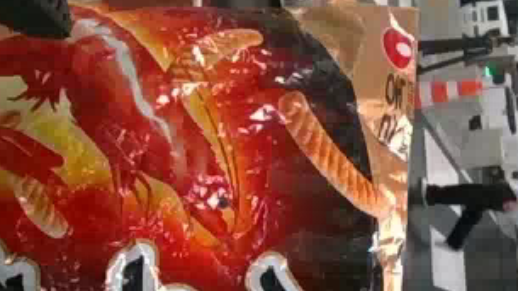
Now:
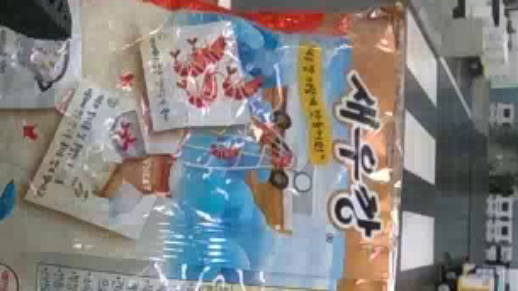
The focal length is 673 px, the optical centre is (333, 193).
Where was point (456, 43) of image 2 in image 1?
[475, 154]
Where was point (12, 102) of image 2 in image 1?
out of view
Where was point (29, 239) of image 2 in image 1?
out of view
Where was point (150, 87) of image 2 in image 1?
out of view
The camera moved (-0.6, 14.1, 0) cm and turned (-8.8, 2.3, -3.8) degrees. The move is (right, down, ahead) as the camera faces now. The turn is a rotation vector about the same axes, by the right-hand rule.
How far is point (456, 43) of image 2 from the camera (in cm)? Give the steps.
Match in image 1: (475, 154)
Lens distortion: small
With the camera's turn undone = (475, 154) rotated by (8.8, -2.3, 3.8) degrees = (455, 58)
Disparity in y = 58 - 43 = 15 px
Pixels from centre = 58 - 193 = -135 px
Depth = (focal length × move down - pixels from centre × move ahead) / disparity = (673 × 14.1 - (-135) × 0) / 15 = (9489.3 - 0) / 15 = 9489.3 / 15 = 632.6 cm
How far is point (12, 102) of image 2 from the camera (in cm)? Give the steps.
Match in image 1: out of view, so can't triangulate
Depth ≈ 18.5 cm
